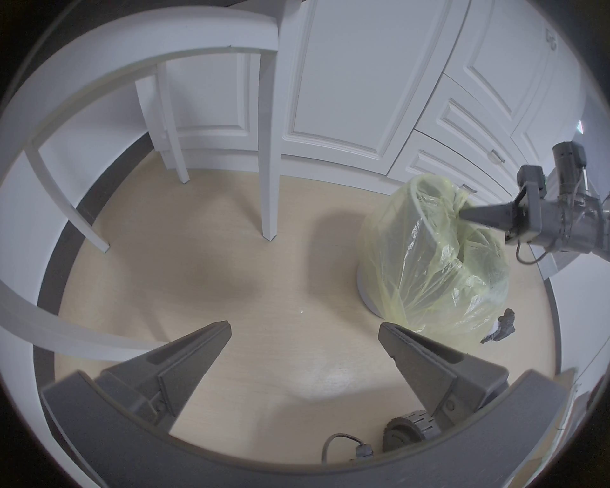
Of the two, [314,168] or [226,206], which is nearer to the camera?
[226,206]

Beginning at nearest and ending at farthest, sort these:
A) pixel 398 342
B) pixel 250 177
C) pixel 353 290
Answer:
1. pixel 398 342
2. pixel 353 290
3. pixel 250 177

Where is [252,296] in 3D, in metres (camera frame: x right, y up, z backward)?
(-0.106, -0.104, -0.315)

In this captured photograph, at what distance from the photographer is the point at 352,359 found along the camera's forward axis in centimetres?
27.9

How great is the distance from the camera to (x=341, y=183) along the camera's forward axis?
0.556m

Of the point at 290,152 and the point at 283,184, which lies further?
the point at 283,184

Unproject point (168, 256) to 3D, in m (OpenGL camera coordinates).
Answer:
(-0.323, -0.026, -0.320)

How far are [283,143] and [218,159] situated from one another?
0.732 ft

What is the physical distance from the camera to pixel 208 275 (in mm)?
319

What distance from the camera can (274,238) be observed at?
395mm

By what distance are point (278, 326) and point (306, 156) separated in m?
0.460

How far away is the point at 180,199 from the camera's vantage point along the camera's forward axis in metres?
0.409

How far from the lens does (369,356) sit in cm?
28.6

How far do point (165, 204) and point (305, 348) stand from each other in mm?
538

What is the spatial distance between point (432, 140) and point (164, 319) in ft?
2.707

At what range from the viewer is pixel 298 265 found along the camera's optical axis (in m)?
0.370

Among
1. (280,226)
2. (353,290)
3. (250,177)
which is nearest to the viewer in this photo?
(353,290)

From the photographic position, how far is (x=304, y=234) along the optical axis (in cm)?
41.6

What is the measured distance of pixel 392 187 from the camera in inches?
21.65

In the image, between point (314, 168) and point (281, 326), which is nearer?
point (281, 326)

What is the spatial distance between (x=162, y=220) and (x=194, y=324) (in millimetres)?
302

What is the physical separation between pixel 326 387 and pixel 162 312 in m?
0.357

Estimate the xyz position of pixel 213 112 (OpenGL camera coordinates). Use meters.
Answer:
(-0.244, 0.351, -0.326)
